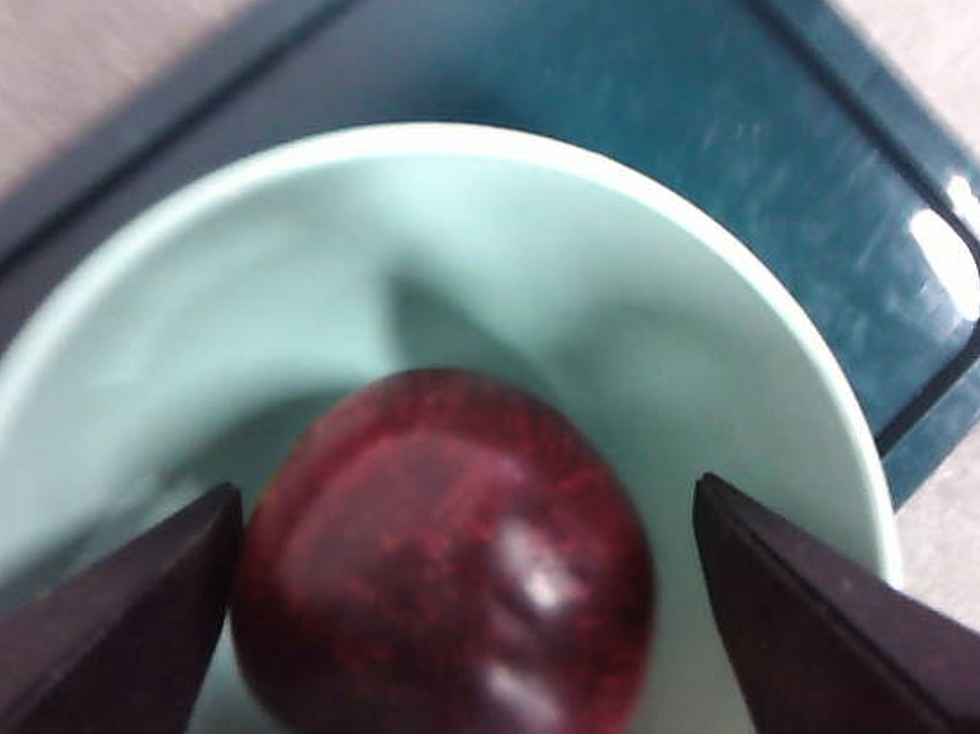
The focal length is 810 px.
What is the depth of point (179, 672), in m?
0.10
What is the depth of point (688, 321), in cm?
12.6
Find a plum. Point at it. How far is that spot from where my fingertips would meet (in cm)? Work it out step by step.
Where the fingertips would meet: pixel (478, 502), depth ≈ 12.3 cm
Plum: pixel (444, 560), depth ≈ 9.6 cm
Forward = object depth - fingertip depth = 9.6 - 12.3 = -2.7 cm
Right of the fingertips ≈ -0.4 cm
Down from the fingertips ≈ 0.0 cm
Straight-line distance = sqrt(forward^2 + right^2 + down^2) = sqrt((-2.7)^2 + (-0.4)^2 + 0.0^2) = 2.7 cm
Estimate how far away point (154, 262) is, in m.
0.10
